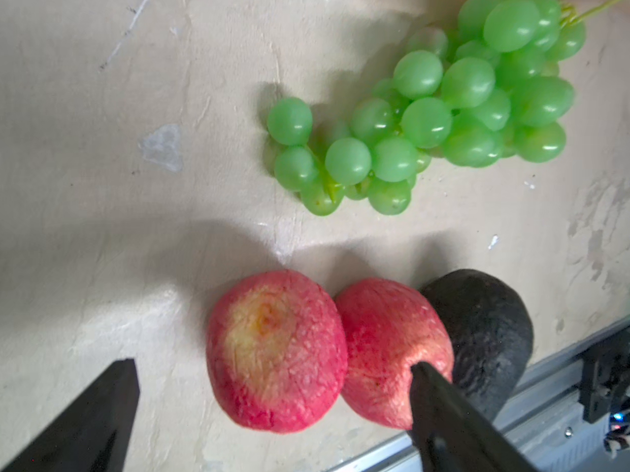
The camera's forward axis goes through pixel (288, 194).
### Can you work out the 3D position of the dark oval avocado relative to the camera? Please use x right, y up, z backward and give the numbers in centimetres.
10.5, -5.8, -17.0

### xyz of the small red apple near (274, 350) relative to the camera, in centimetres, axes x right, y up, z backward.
0.1, -5.1, -11.3

